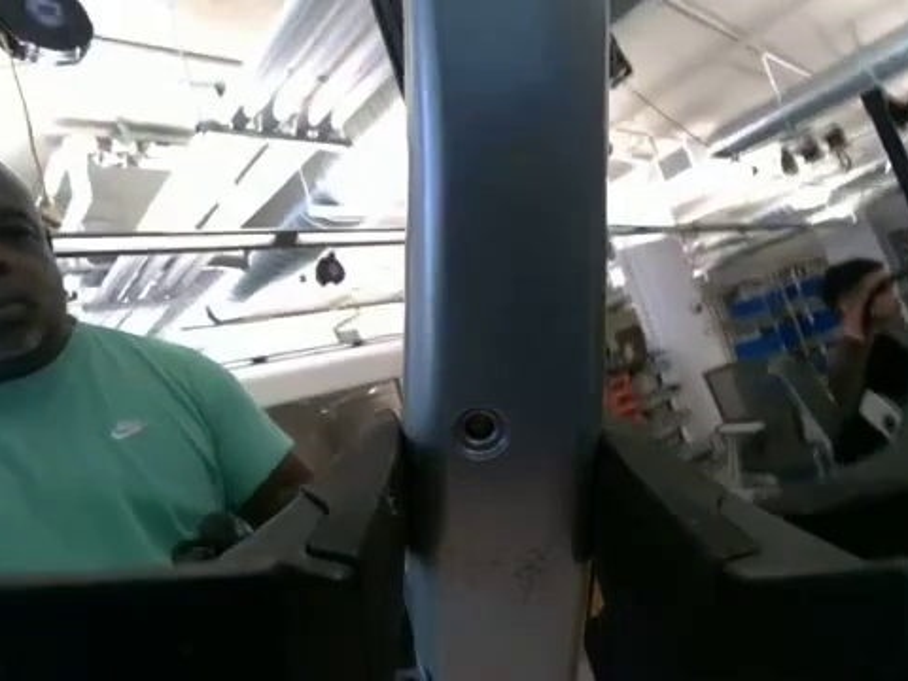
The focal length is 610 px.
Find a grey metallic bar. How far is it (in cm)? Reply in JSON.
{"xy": [507, 57], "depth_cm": 8.3}
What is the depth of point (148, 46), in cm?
270.5
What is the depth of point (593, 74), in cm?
8.4
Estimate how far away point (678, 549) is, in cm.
7.0
